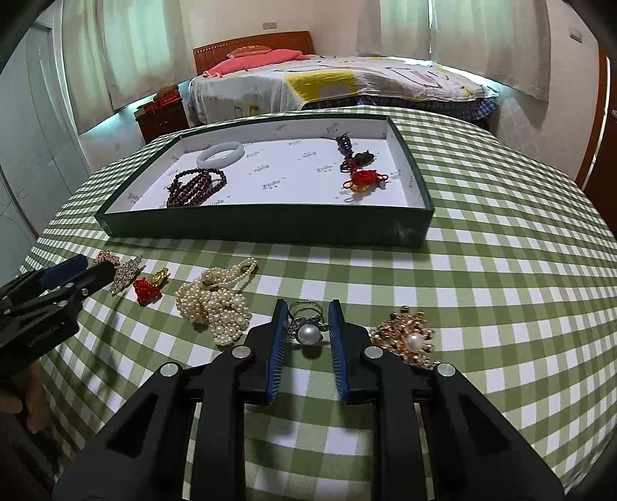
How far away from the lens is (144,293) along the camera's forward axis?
0.144 m

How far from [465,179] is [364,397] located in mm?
260

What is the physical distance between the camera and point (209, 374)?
6.4 cm

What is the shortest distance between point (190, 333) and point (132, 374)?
5.6cm

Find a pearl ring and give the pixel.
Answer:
[309,332]

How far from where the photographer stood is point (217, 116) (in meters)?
1.149

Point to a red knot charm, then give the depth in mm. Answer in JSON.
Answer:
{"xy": [364, 181], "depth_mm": 203}

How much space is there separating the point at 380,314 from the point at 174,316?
0.134 metres

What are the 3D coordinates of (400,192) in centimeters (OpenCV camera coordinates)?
(8.5, -5.2, 20.6)

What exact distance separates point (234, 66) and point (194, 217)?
213.6 centimetres

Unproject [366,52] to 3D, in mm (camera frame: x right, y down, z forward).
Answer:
(517, -1742, 1539)

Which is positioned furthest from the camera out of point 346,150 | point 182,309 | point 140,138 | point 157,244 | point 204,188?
point 140,138

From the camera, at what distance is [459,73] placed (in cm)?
100.6

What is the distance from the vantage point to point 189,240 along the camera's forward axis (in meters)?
0.190

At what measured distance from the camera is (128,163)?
0.405 metres

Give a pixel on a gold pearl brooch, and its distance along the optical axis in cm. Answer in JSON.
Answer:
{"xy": [409, 337], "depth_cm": 9.9}

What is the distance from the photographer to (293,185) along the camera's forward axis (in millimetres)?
227

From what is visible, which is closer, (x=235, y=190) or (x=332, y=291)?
(x=332, y=291)

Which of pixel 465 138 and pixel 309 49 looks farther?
pixel 309 49

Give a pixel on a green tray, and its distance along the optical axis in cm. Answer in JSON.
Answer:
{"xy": [270, 227], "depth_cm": 16.6}

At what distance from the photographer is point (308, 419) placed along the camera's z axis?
0.309 feet
